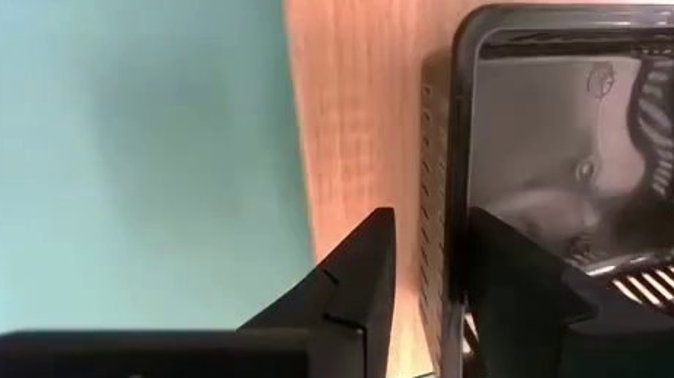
For the fingertips to be even with the black basket located at [616, 170], the arm must advance 69 mm.
Relative to the gripper, the black basket located at [616, 170] is on the right.
